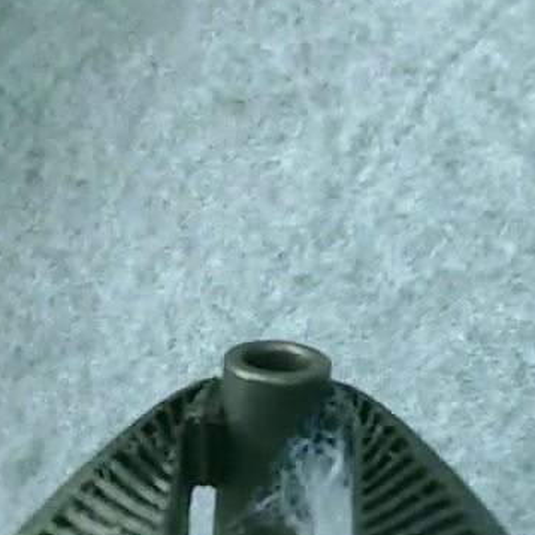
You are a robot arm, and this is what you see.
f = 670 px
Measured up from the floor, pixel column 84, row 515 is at 94 millimeters.
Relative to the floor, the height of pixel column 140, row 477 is 85 millimeters.
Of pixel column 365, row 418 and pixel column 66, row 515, pixel column 365, row 418 is lower.
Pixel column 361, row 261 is 0 millimeters above the floor.
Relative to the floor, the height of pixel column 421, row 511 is 77 millimeters.
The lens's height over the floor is 172 millimeters.
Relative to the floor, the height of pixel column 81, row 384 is 0 millimeters.
